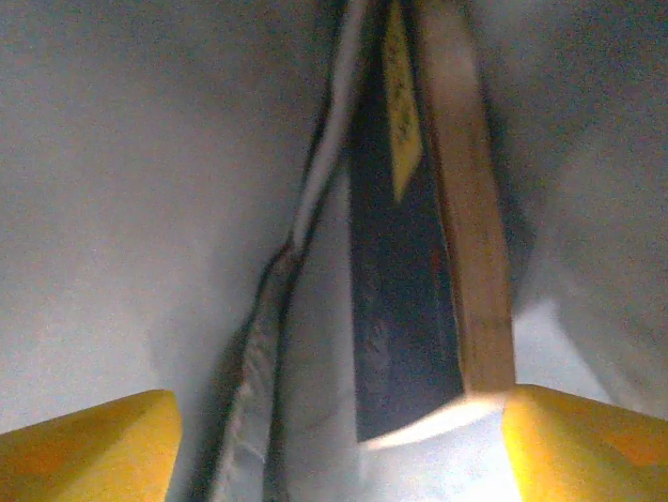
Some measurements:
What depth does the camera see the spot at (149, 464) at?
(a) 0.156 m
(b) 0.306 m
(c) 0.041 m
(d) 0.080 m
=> d
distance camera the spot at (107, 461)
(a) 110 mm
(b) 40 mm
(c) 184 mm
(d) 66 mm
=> d
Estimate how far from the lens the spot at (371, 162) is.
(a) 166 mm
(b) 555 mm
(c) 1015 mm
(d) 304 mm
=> a
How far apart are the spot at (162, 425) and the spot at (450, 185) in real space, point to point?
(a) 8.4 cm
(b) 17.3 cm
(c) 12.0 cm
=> a
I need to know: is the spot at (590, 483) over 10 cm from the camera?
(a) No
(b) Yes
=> a
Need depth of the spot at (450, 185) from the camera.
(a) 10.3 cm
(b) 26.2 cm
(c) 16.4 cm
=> a
